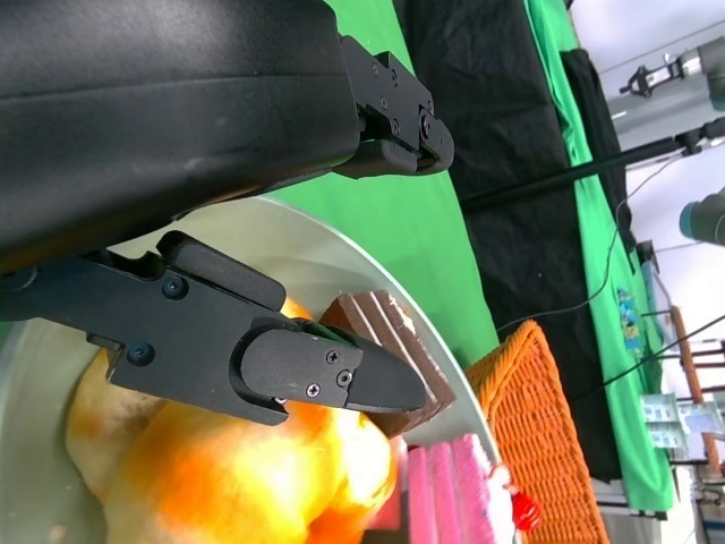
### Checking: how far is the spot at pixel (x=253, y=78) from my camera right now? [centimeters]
7.8 cm

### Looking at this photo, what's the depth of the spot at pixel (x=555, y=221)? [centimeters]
80.0 cm

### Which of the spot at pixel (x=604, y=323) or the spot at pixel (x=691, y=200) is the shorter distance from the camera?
the spot at pixel (x=604, y=323)

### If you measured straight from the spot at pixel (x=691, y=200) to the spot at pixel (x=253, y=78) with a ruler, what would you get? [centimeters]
207.0 cm

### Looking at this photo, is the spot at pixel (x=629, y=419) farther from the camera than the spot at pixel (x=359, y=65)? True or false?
true

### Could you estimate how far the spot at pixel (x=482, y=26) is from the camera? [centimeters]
75.8 cm

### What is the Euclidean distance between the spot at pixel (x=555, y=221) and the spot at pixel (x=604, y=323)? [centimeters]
20.5 cm

